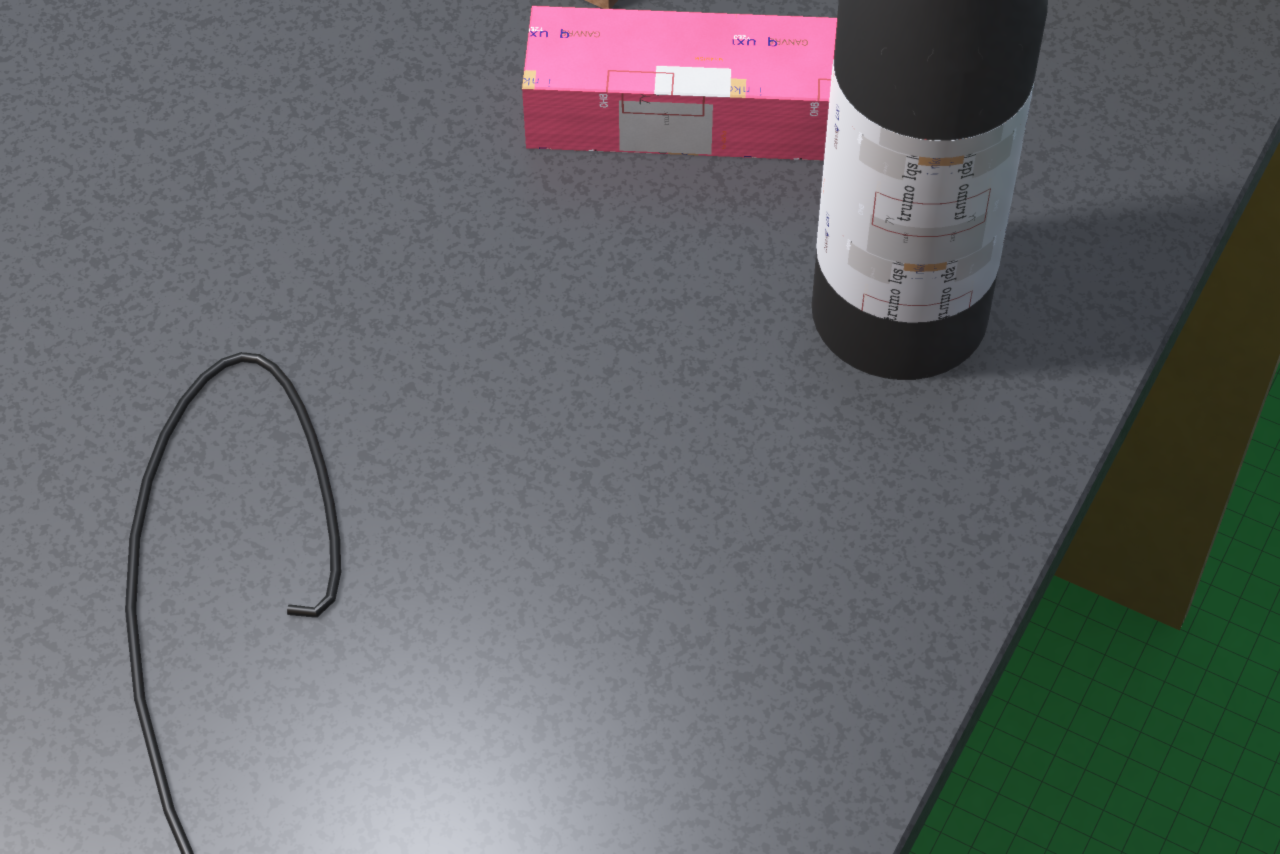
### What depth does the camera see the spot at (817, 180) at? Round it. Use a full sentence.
The photo places the spot at (817, 180) at a depth of 106 cm.

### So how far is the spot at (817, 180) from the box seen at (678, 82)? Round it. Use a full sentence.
As the crow flies, the spot at (817, 180) to the box seen at (678, 82) is 8 cm.

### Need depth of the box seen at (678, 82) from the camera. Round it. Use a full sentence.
Seen from the camera, the box seen at (678, 82) lies at a depth of 104 cm.

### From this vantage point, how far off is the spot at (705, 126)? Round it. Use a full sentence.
The spot at (705, 126) appears at a camera distance of 105 cm.

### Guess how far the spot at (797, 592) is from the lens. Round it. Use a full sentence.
The distance between the lens and the spot at (797, 592) is 94 cm.

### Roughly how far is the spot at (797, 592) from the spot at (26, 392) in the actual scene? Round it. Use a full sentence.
The actual distance between the spot at (797, 592) and the spot at (26, 392) is close to 33 cm.

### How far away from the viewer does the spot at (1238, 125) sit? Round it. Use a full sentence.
Along the camera's viewing axis, the spot at (1238, 125) is 108 cm out.

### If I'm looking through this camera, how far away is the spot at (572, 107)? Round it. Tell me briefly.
The depth of the spot at (572, 107) is 105 cm.

